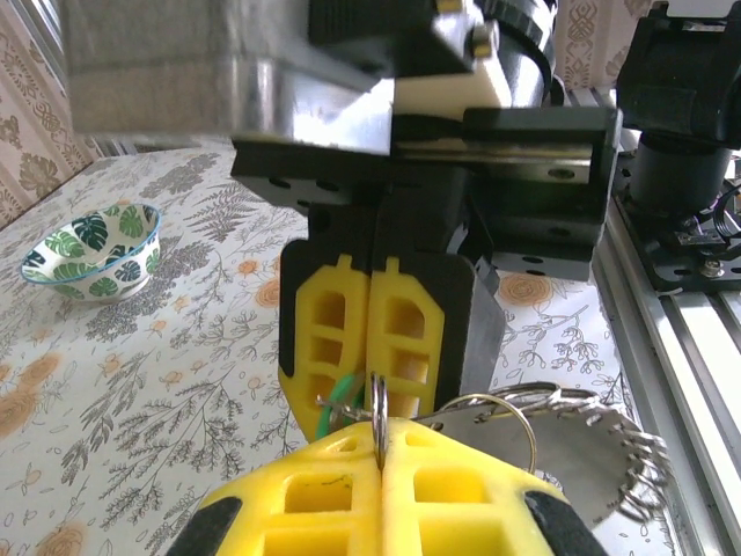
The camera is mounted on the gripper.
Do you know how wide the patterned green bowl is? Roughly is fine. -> 0.12 m
